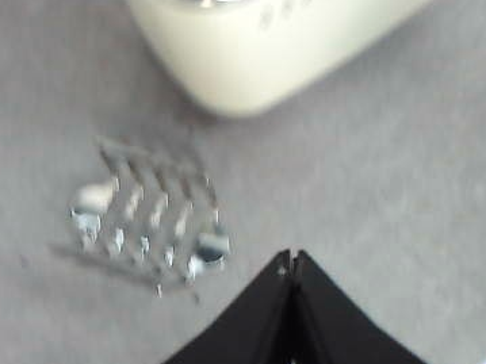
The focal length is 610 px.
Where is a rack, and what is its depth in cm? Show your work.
Pixel: (145, 229)
Edges: (82, 187), (229, 249)
Size in the image = √((229 - 82)² + (249 - 187)²) = 160 px
Actual size ≈ 11.8 cm
Depth = focal length · actual size / size in the image = 610 · 11.8 / 160 = 45.0 cm
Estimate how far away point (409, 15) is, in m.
0.490
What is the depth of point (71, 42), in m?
0.488
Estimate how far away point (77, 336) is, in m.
0.416
